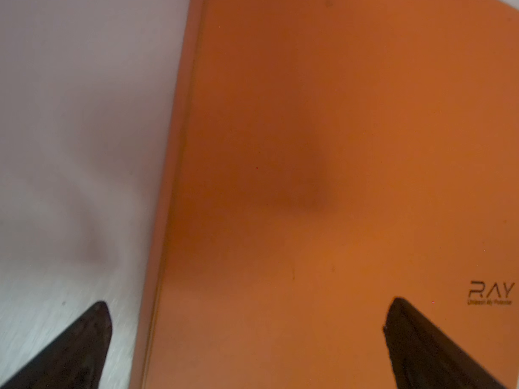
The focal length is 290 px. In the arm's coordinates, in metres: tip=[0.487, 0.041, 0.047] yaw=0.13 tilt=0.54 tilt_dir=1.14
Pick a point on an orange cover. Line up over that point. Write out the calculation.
Orange cover: at (373, 92)
Where the gripper would land: (224, 285)
Offset right in the picture ≈ 0.071 m
Offset up in the picture ≈ 0.077 m
Picture right, in the arm's axes = (cos(yaw), sin(yaw)) = (cos(0.13), sin(0.13)) = (0.992, 0.130)
Picture up, in the arm's axes = (-sin(yaw), cos(yaw)) = (-0.130, 0.992)
Move = offset right × picture right + offset up × picture up = 0.071 × (0.992, 0.130) + 0.077 × (-0.130, 0.992) = (0.060, 0.086) m
Goal = tip + move = (0.487, 0.041) + (0.060, 0.086) = (0.547, 0.127) m
Length of the move = √(0.060² + 0.086²) = 0.105 m
Lined up to begin with (within 0.02 m)? 0.105 ≥ 0.02, so no
